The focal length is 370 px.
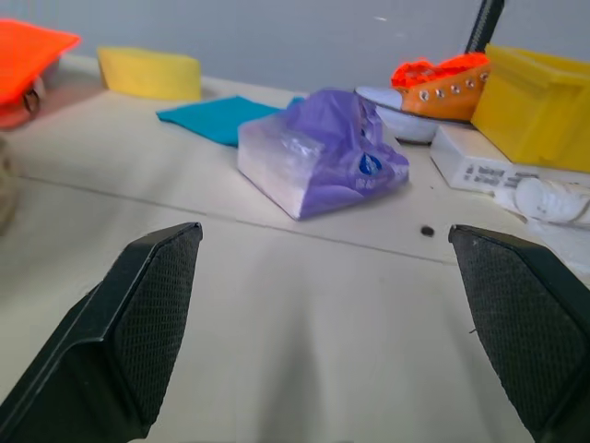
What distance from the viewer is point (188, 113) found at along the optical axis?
41.6cm

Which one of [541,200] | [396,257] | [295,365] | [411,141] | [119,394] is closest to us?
[119,394]

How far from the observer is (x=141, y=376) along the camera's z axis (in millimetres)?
64

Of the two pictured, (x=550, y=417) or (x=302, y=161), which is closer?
(x=550, y=417)

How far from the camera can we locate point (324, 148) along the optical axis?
26.1 cm

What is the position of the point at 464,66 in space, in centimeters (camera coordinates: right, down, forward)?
(20.6, -18.2, 42.6)

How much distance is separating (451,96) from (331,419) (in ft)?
1.286

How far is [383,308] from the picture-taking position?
0.189 m

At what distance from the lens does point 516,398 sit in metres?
0.071

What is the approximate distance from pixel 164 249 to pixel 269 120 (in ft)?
0.713

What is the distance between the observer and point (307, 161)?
25.7 cm

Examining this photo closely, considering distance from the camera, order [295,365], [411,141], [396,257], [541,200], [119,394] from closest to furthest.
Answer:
[119,394] < [295,365] < [396,257] < [541,200] < [411,141]

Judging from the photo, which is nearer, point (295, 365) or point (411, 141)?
point (295, 365)

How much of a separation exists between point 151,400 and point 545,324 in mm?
73

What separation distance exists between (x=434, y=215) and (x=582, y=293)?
0.761ft

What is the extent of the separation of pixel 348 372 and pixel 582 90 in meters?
0.315

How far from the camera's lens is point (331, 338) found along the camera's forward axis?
0.169 m

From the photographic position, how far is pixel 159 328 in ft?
0.233

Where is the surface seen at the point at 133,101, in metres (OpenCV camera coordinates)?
(-0.191, -0.145, 0.438)

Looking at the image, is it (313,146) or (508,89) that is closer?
(313,146)

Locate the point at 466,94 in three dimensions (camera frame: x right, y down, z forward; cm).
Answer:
(20.3, -14.6, 41.5)

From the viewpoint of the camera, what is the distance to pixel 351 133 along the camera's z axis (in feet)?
0.934

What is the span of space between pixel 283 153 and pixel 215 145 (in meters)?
0.122
